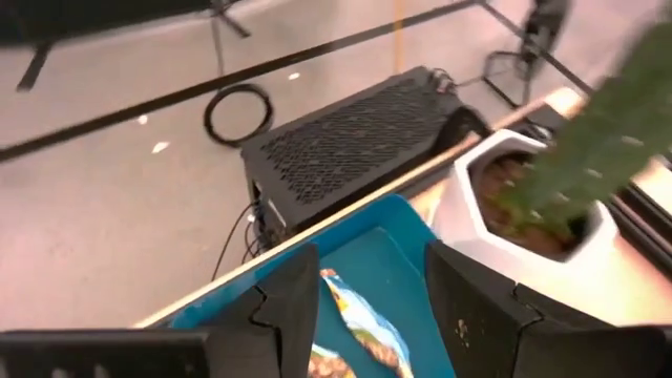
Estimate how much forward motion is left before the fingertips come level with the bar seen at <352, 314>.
The bar seen at <352, 314> is 17.8 cm ahead.
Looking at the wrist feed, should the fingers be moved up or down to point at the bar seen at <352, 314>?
Move the hand down.
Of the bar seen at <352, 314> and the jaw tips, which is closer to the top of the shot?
The jaw tips are closer to the top edge than the bar seen at <352, 314>.
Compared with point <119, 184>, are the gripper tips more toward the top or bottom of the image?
The gripper tips are closer to the bottom edge than point <119, 184>.
